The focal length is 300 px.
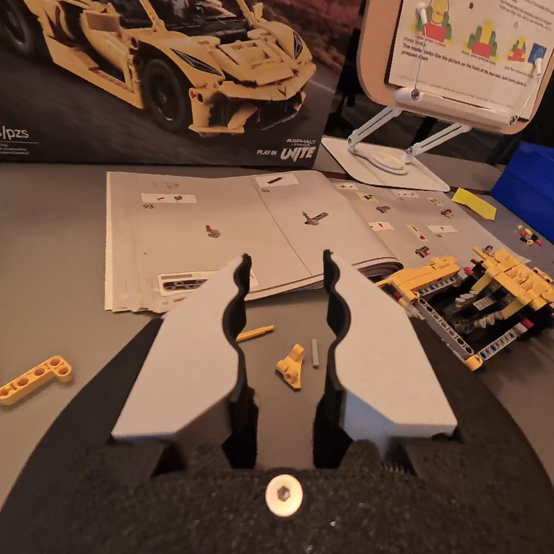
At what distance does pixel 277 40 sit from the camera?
0.336 m

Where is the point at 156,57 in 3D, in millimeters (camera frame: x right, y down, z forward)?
(-114, -209, 301)

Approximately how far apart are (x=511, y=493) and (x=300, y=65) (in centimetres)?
42.6

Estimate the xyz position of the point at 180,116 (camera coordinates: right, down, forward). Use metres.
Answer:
(-0.104, -0.176, 0.344)

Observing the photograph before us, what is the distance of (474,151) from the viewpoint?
3802 mm

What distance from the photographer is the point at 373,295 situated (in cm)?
10.2

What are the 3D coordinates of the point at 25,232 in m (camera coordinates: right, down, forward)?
(-0.197, -0.035, 0.252)

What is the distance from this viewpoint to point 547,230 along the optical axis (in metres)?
0.510

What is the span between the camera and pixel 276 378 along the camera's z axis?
0.692 feet

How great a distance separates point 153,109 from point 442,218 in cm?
41.9

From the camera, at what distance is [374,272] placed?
30.2cm

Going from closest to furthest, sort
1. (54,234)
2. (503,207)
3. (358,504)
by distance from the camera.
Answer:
(358,504) < (54,234) < (503,207)

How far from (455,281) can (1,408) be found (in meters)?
0.341

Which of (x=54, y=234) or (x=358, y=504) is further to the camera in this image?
(x=54, y=234)

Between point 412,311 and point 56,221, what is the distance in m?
0.306

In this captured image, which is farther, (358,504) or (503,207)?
(503,207)

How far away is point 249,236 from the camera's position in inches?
12.12

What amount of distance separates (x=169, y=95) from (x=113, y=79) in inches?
1.97

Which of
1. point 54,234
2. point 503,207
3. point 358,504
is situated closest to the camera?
point 358,504

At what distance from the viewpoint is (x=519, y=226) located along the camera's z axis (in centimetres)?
51.0

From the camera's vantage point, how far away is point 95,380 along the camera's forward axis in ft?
0.247

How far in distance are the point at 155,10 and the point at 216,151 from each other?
0.452 ft

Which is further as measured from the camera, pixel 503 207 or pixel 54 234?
pixel 503 207
